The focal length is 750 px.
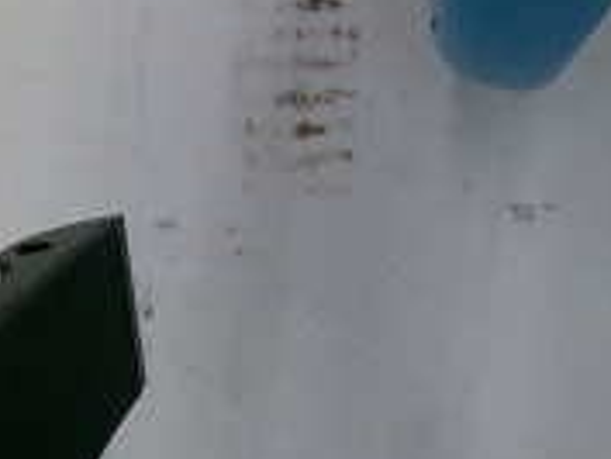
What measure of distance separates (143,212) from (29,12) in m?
0.084

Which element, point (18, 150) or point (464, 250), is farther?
point (18, 150)

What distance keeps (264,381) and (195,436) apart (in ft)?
0.103

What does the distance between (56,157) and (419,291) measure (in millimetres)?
138

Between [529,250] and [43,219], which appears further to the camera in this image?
[43,219]

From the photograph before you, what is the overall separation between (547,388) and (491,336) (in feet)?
0.087

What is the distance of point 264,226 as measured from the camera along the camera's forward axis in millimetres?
270

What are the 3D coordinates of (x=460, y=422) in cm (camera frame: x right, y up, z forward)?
(5.4, -6.8, 25.7)

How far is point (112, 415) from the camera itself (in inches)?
3.93

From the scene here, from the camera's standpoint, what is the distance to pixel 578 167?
25.1 centimetres

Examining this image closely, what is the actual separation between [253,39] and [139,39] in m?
0.041

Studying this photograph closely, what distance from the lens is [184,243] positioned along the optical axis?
0.276 metres

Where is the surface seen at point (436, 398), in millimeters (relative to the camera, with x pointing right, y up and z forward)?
(46, -59, 259)

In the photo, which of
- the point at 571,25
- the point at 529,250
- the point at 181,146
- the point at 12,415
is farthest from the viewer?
the point at 181,146

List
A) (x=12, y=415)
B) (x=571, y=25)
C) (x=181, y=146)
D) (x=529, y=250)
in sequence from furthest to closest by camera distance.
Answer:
1. (x=181, y=146)
2. (x=529, y=250)
3. (x=571, y=25)
4. (x=12, y=415)

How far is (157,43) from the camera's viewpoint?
27.8cm

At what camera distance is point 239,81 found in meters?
0.273

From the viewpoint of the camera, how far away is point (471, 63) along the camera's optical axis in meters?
0.210

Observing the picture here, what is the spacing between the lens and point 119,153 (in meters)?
0.280

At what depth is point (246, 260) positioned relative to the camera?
0.890ft

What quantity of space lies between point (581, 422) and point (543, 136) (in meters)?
0.101

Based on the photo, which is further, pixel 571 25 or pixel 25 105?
pixel 25 105

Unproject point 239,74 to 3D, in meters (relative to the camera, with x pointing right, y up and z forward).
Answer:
(-0.022, 0.055, 0.273)
